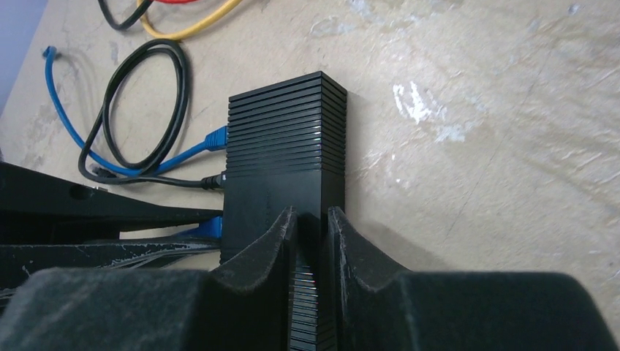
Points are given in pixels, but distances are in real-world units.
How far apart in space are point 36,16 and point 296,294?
0.666 metres

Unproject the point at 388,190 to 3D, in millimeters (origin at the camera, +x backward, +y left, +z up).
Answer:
(-158, -36, -5)

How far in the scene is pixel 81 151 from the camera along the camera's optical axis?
0.320 meters

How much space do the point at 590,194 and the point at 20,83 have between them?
710mm

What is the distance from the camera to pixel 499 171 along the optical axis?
0.438ft

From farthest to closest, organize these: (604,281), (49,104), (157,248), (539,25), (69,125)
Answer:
(49,104) → (69,125) → (157,248) → (539,25) → (604,281)

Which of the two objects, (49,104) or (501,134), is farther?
(49,104)

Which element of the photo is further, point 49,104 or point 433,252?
point 49,104

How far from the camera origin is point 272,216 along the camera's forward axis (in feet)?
0.532

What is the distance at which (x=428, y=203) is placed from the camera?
0.482ft

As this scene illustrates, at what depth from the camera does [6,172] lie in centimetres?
13.5

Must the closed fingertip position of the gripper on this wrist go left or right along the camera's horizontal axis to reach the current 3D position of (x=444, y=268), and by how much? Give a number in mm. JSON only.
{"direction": "right", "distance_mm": 59}

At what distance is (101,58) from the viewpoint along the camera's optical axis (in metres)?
0.357

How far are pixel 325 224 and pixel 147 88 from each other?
24.2 centimetres

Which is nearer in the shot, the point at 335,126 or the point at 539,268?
the point at 539,268

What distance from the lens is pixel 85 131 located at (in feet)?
1.153

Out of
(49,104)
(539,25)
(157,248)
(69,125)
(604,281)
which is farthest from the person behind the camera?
(49,104)

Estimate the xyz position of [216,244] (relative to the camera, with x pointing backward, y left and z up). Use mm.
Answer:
(-189, 59, -38)

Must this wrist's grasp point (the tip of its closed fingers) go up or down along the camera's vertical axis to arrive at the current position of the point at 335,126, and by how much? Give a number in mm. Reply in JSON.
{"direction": "up", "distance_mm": 54}

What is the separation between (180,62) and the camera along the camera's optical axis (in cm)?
26.2

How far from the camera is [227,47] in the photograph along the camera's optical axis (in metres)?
0.242

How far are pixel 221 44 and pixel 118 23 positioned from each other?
0.634ft

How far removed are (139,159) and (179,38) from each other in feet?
0.366

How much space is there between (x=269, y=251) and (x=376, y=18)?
0.473 ft

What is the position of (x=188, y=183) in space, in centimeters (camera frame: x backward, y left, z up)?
(-22.8, 9.1, -0.3)

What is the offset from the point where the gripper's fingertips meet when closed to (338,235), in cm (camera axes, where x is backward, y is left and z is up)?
(2.8, -1.0, 0.5)

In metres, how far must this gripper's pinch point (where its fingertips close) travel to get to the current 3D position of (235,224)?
0.050
